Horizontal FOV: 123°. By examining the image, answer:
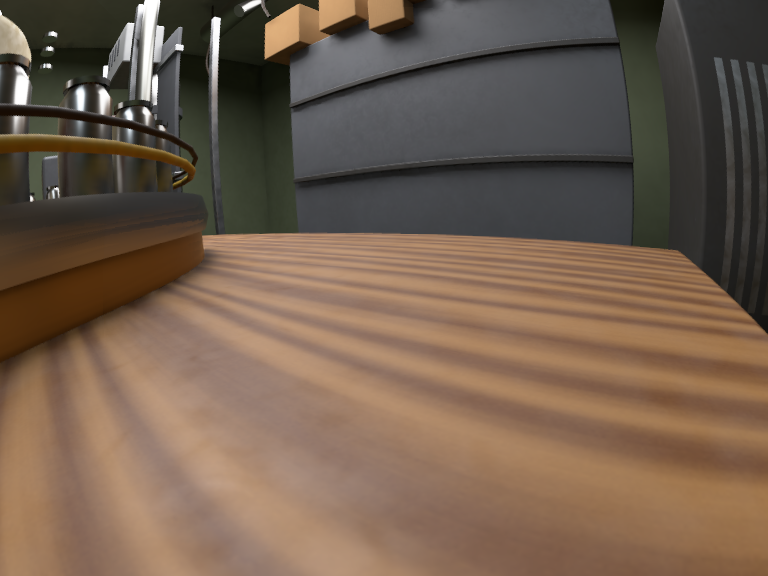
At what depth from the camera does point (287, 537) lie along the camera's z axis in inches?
3.23

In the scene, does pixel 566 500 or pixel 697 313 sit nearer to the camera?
pixel 566 500

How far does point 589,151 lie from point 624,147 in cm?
14.9

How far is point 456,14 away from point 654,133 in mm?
2179

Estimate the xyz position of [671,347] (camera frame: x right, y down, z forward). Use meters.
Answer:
(0.178, 0.037, 0.170)

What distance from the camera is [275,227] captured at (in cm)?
533.1

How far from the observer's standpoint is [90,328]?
264 millimetres

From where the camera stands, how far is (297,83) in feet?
6.49

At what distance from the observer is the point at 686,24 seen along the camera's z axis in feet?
1.60

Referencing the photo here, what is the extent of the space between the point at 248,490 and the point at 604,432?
0.13 metres

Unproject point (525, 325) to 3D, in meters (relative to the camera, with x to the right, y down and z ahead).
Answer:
(0.097, 0.026, 0.232)

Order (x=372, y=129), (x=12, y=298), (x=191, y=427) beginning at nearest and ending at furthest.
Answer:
(x=191, y=427)
(x=12, y=298)
(x=372, y=129)

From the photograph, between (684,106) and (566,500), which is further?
(684,106)

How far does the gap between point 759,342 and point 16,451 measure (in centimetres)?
44.0

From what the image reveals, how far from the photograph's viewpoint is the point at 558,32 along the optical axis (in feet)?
3.61

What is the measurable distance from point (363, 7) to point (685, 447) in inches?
86.24

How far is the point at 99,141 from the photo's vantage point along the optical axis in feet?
0.95

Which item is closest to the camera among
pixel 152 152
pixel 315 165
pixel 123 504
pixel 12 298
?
pixel 123 504

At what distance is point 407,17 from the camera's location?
4.582ft

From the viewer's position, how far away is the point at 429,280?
0.38 metres

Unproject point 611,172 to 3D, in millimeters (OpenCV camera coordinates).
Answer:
(892, -453, 1157)

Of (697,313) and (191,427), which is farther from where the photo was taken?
(697,313)

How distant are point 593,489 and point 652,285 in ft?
1.02
